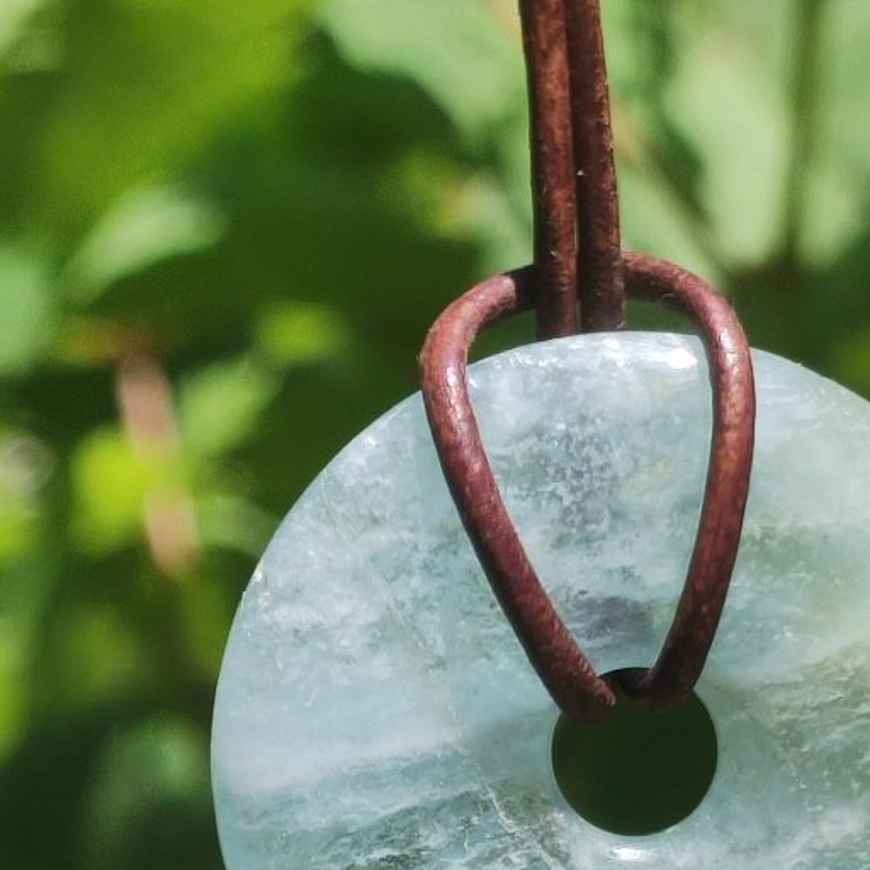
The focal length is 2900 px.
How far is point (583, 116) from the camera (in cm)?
15.2
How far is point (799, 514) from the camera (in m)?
0.15
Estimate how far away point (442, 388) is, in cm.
14.6
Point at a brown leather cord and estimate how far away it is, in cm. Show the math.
Position in the image: (503, 534)
Opposite edges: (531, 269), (634, 697)
Apparent span = sqrt((634 - 531)^2 + (697 - 269)^2) = 440 px
Actual span ≈ 2.2 cm
Distance = focal length * actual span / apparent span = 2900 * 2.2 / 440 = 14.5 cm
